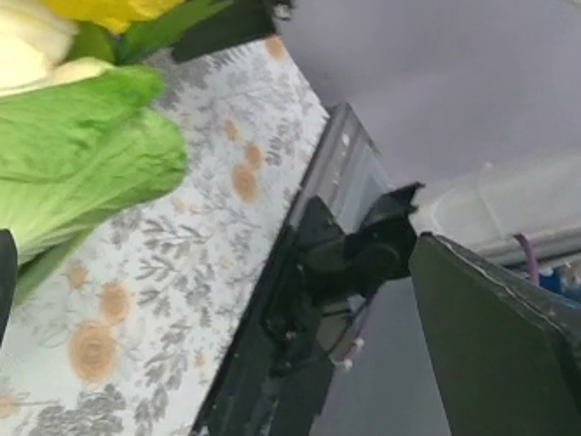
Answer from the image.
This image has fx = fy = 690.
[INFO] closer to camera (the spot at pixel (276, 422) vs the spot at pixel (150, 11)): spot at pixel (150, 11)
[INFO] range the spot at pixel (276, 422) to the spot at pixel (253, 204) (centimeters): 20.5
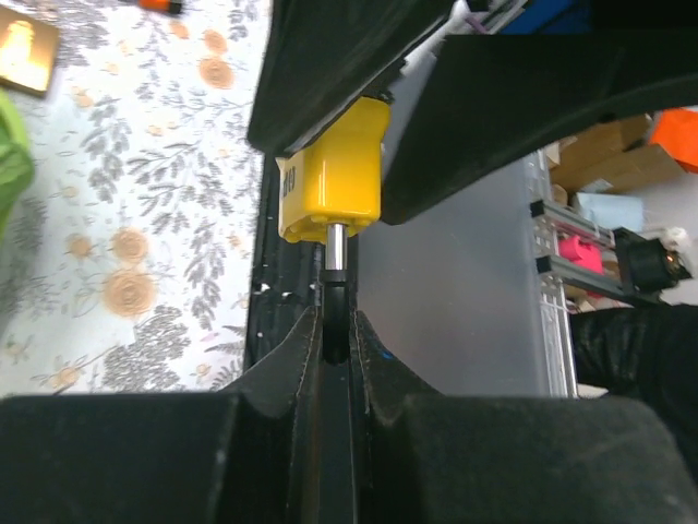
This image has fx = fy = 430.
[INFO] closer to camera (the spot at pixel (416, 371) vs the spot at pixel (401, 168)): spot at pixel (401, 168)
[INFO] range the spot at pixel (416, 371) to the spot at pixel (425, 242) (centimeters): 17.7
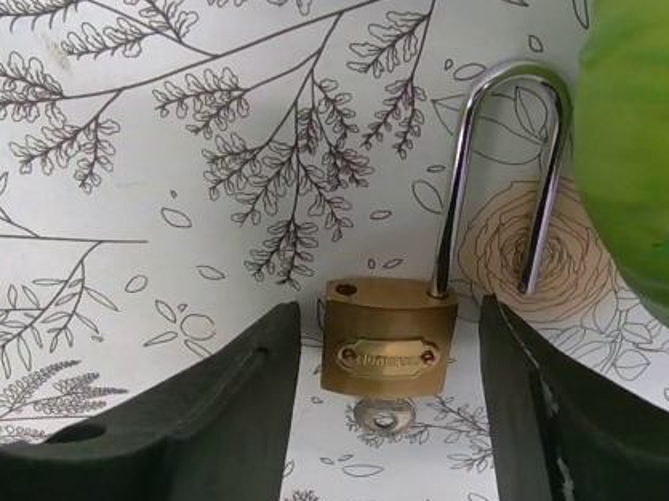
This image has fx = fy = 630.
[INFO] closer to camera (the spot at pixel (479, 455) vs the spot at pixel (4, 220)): spot at pixel (4, 220)
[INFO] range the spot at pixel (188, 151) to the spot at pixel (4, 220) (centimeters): 4.6
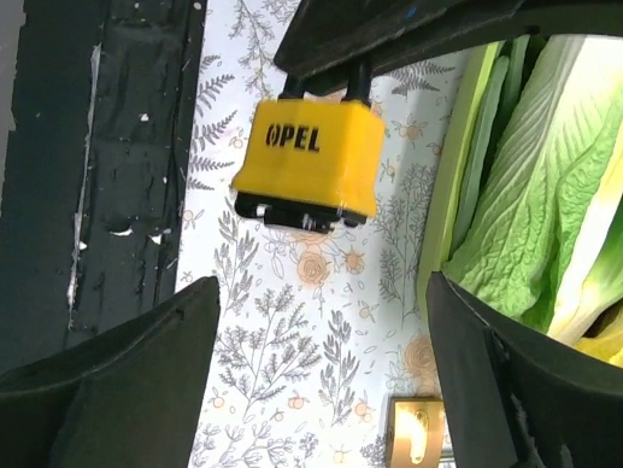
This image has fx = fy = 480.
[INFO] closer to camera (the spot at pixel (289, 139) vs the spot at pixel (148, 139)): spot at pixel (289, 139)
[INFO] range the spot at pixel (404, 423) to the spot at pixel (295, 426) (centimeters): 9.9
